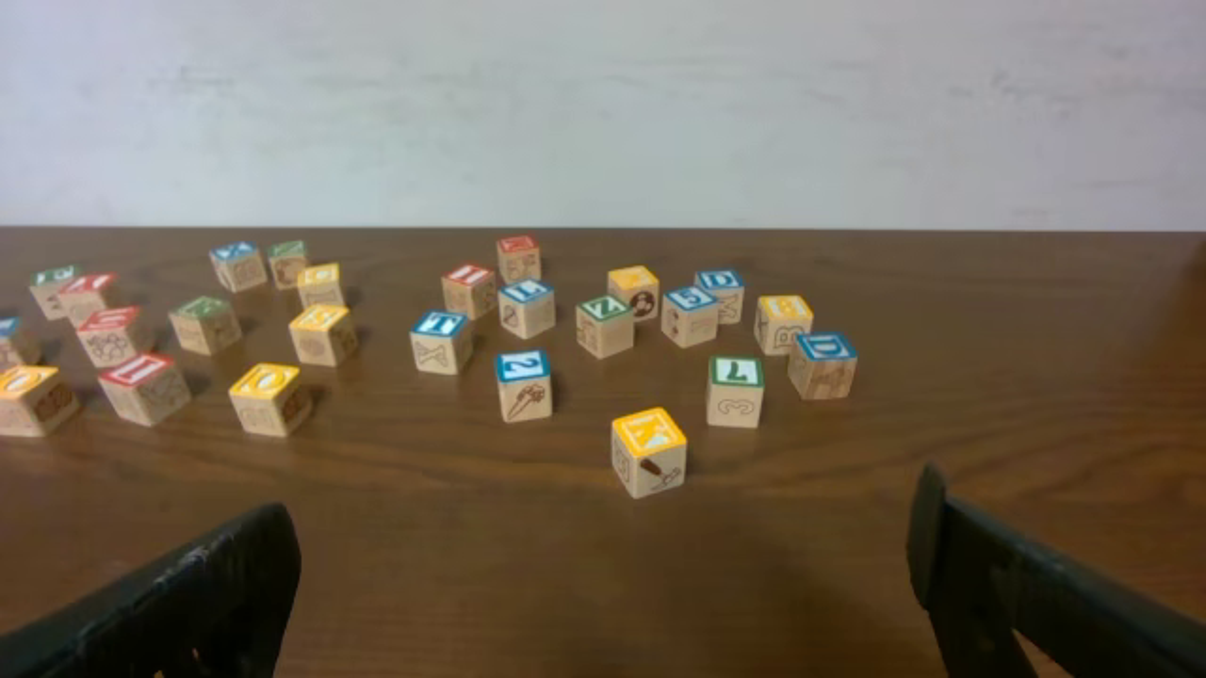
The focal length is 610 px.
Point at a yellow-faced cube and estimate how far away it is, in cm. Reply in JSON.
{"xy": [270, 398], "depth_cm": 33.9}
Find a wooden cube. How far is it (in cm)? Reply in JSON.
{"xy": [647, 435], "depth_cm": 30.9}
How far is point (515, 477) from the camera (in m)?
0.327
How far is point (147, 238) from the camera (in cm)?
61.1
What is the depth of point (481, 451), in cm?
34.5
